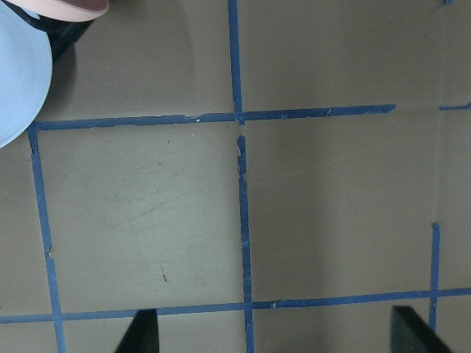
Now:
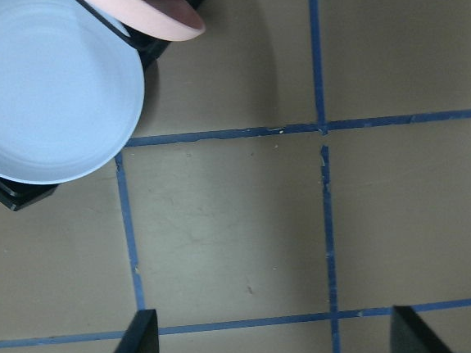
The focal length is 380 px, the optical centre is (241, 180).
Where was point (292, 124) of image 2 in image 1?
[209, 113]
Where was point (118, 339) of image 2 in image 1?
[31, 323]
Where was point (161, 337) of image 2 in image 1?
[73, 322]
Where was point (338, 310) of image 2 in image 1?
[252, 300]
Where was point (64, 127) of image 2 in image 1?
out of view
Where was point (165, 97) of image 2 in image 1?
[82, 81]
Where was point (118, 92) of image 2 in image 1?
[30, 73]
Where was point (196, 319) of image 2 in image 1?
[110, 306]
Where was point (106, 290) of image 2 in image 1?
[19, 273]
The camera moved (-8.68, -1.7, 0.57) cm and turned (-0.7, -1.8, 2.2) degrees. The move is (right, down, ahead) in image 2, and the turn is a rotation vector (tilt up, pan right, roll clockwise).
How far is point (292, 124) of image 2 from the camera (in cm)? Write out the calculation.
Match in image 1: (209, 113)
Lens distortion: small
With the camera's turn undone = (209, 113) rotated by (0.7, 1.8, -2.2) degrees = (218, 109)
Shift in x = 218 - 292 = -74 px
Pixels from centre = 218 - 241 = -23 px
Depth = (focal length * move right - pixels from centre * move ahead) / shift = (380 * (-8.68) - (-23) * 0.57) / (-74) = (-3298.4 - (-13.11)) / (-74) = -3285.29 / (-74) = 44.4 cm
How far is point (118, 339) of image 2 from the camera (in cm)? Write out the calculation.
Match in image 1: (31, 323)
Lens distortion: small
With the camera's turn undone = (31, 323) rotated by (0.7, 1.8, -2.2) degrees = (53, 323)
Shift in x = 53 - 118 = -65 px
Pixels from centre = 53 - 241 = -188 px
Depth = (focal length * move right - pixels from centre * move ahead) / shift = (380 * (-8.68) - (-188) * 0.57) / (-65) = (-3298.4 - (-107.16)) / (-65) = -3191.24 / (-65) = 49.1 cm
